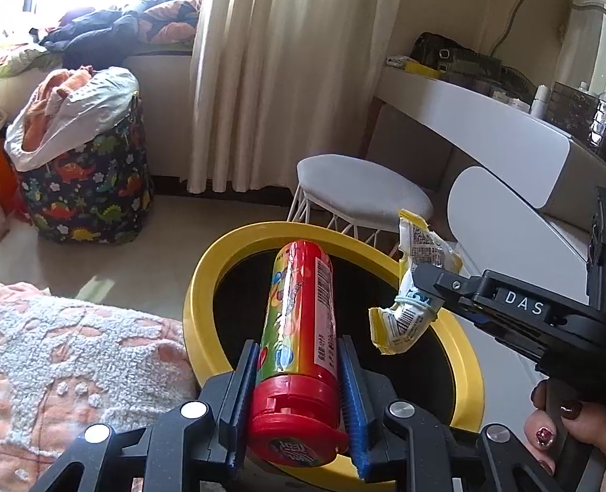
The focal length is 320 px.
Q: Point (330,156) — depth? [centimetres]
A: It's roughly 87.7 cm from the lens.
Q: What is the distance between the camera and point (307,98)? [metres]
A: The camera is 1.114 m from point (307,98).
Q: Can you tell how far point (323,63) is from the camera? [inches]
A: About 39.9 in.
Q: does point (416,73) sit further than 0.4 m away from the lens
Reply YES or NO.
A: YES
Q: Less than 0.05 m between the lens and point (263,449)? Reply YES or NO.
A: NO
